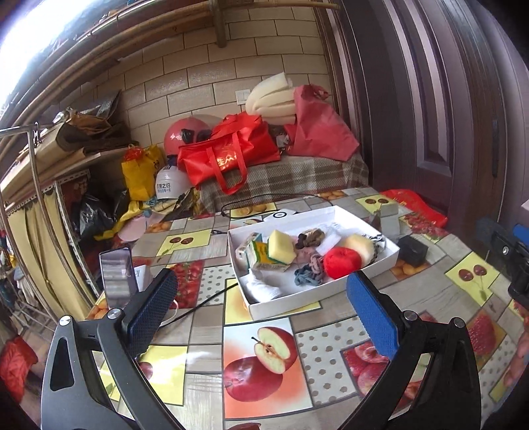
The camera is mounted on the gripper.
Question: Would the yellow sponge @ (281, 246) go between two walls 3 inches apart?
Answer: Yes.

Question: Along the viewing direction, how far away is the phone? Roughly is fine.
Answer: 11 inches.

Question: Now determine: the cream sponge @ (359, 245) or the white box, which is farther from the camera?
Answer: The cream sponge.

Question: Tell me how far it is between the fruit-print tablecloth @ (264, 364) and the red ball @ (341, 262). Roughly is fine.
Answer: 8 inches.

